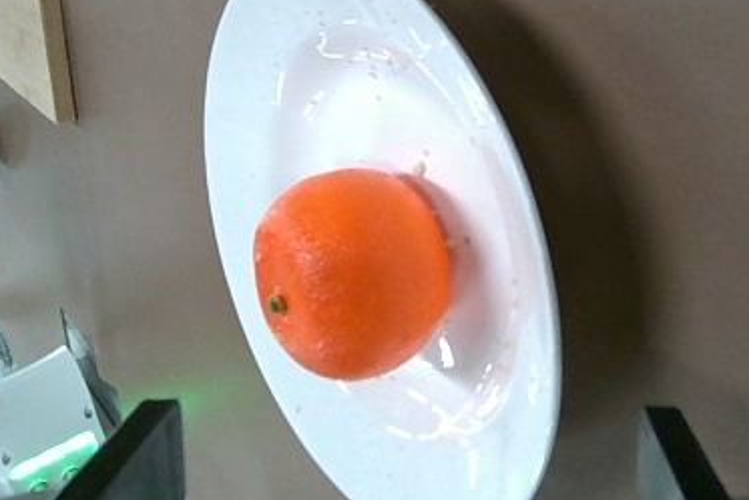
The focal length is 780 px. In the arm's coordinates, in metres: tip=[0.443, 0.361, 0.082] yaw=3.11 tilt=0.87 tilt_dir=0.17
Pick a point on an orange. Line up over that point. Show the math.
Orange: at (350, 245)
Spot straight below the gripper: (664, 292)
Error right in the image ≈ -0.087 m
Error up in the image ≈ 0.001 m
Image right, in the arm's axes = (cos(yaw), sin(yaw)) = (cos(3.11), sin(3.11)) = (-1.000, 0.032)
Image up, in the arm's axes = (-sin(yaw), cos(yaw)) = (-0.032, -1.000)
Move = error right * image right + error up * image up = -0.087 * (-1.000, 0.032) + 0.001 * (-0.032, -1.000) = (0.087, -0.004) m
New position = tip + move = (0.443, 0.361) + (0.087, -0.004) = (0.530, 0.357) m
Distance to move = sqrt(0.087^2 + (-0.004)^2) = 0.087 m
Already lined up (within 0.02 m)? 0.087 >= 0.02, so no
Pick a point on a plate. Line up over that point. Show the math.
Plate: at (336, 71)
Spot straight below the gripper: (664, 292)
Error right in the image ≈ -0.150 m
Error up in the image ≈ 0.045 m
Image right, in the arm's axes = (cos(yaw), sin(yaw)) = (cos(3.11), sin(3.11)) = (-1.000, 0.032)
Image up, in the arm's axes = (-sin(yaw), cos(yaw)) = (-0.032, -1.000)
Move = error right * image right + error up * image up = -0.150 * (-1.000, 0.032) + 0.045 * (-0.032, -1.000) = (0.149, -0.050) m
New position = tip + move = (0.443, 0.361) + (0.149, -0.050) = (0.592, 0.311) m
Distance to move = sqrt(0.149^2 + (-0.050)^2) = 0.157 m
Already lined up (within 0.02 m)? 0.157 >= 0.02, so no
